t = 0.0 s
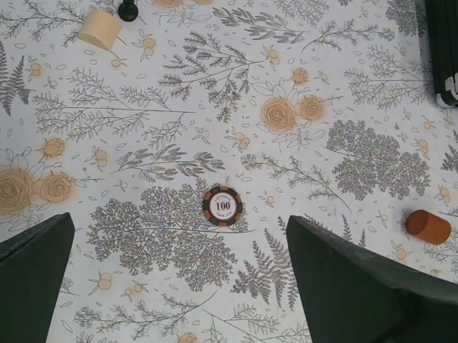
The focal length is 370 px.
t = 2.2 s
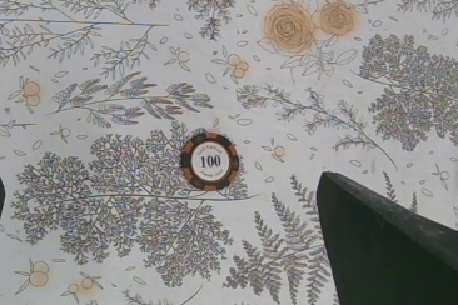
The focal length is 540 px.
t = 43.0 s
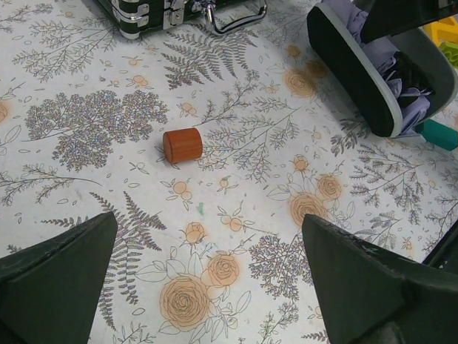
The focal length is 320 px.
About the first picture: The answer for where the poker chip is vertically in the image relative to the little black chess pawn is down.
